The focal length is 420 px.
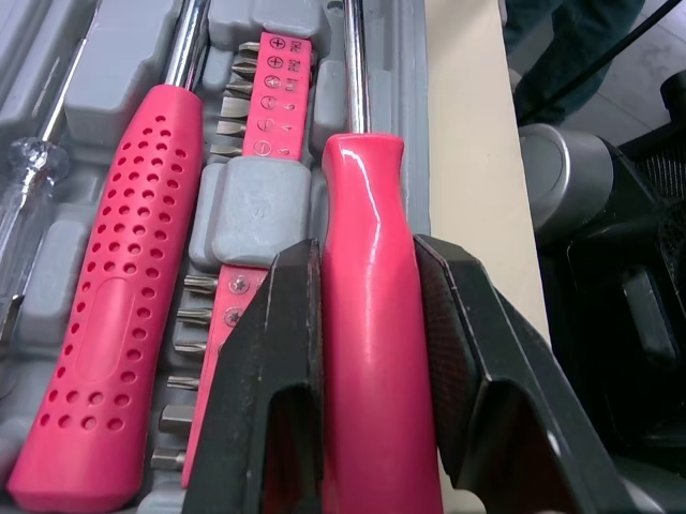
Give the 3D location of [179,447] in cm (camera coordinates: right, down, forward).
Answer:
(-3.5, 4.1, 8.9)

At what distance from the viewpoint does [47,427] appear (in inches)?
3.07

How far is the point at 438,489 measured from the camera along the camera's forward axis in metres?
0.069

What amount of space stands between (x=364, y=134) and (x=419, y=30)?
0.062 metres

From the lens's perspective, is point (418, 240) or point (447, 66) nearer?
point (418, 240)

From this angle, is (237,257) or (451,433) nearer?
(451,433)

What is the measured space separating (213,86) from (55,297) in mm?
74

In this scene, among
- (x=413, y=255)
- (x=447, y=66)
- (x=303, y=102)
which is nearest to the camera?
(x=413, y=255)

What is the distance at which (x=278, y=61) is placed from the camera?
124 millimetres

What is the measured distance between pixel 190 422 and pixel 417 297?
0.053 m

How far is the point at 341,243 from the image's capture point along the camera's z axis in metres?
0.091

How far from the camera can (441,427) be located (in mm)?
70

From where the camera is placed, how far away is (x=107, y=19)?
120mm

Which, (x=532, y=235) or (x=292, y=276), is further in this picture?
(x=532, y=235)

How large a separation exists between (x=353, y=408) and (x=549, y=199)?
0.907 ft

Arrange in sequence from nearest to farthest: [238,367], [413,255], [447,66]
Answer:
1. [238,367]
2. [413,255]
3. [447,66]

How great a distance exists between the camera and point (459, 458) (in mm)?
64

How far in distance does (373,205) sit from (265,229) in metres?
0.026

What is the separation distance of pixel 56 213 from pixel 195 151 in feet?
0.125

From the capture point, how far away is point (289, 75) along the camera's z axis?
12.1 cm

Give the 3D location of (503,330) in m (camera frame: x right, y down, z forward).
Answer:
(0.025, 0.011, 0.064)

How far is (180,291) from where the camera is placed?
4.08 inches

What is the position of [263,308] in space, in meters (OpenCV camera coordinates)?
(-0.014, 0.009, 0.071)
